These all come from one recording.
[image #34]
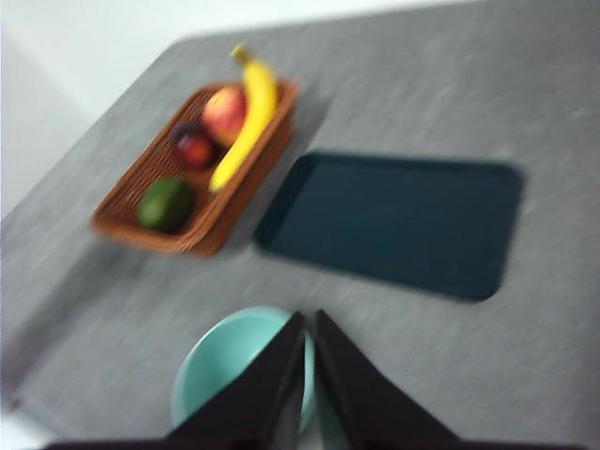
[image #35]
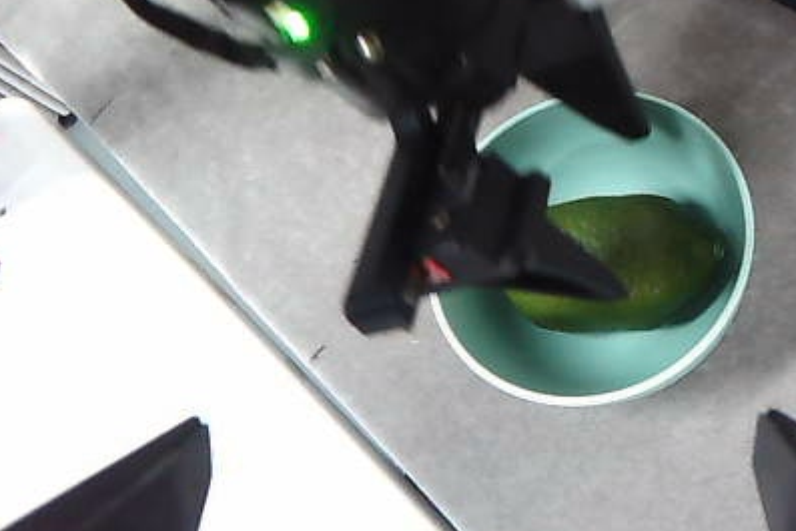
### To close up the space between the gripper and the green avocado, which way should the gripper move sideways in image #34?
Left.

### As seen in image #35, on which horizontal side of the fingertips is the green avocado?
Right.

